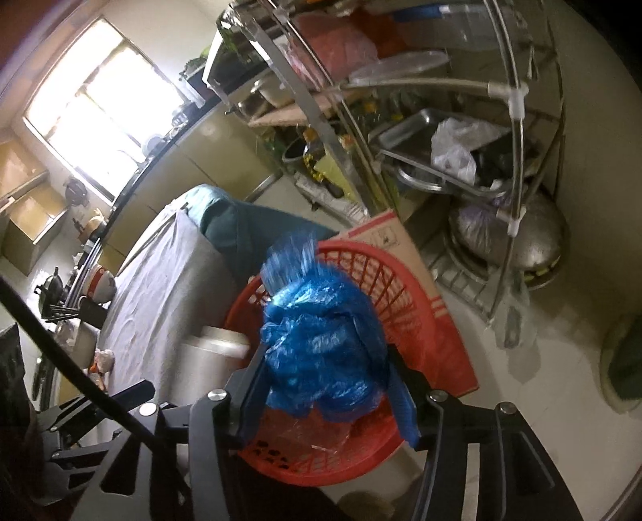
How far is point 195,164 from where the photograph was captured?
1.31 m

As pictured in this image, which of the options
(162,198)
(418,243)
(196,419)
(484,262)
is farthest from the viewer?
(162,198)

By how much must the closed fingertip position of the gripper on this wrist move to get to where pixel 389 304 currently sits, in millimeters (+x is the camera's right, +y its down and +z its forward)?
(70, -12, 135)

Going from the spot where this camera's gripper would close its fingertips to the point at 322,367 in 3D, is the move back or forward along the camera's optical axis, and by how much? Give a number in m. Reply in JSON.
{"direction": "back", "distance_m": 0.033}

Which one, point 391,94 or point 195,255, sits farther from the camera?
point 391,94

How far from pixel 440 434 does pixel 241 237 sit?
1.177 ft

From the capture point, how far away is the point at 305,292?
116mm

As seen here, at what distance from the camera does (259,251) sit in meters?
0.38

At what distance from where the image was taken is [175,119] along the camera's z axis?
1.30 m

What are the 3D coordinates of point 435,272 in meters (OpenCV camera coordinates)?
(0.329, -0.030, 0.688)

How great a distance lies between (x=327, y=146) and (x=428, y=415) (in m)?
0.51

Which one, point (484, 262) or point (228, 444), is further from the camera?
point (484, 262)

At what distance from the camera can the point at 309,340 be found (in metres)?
0.10

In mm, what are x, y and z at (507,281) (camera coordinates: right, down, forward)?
(377, -2, 409)

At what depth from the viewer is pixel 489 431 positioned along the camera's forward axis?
5.7 cm

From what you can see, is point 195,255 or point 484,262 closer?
point 195,255

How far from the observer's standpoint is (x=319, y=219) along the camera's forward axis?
1188 mm

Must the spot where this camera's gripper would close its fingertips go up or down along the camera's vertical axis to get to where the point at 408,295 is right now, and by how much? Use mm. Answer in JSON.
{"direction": "up", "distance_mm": 25}

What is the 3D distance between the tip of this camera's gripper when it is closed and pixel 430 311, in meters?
0.09

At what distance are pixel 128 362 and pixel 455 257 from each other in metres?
0.74

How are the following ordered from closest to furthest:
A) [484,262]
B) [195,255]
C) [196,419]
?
1. [196,419]
2. [195,255]
3. [484,262]

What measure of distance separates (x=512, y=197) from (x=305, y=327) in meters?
0.31

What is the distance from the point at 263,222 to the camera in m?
0.43

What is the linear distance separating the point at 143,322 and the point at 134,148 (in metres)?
2.10

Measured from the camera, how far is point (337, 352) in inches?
3.86

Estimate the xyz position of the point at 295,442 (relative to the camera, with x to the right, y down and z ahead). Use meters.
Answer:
(-0.031, 0.167, 0.218)

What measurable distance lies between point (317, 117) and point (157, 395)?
1.690ft
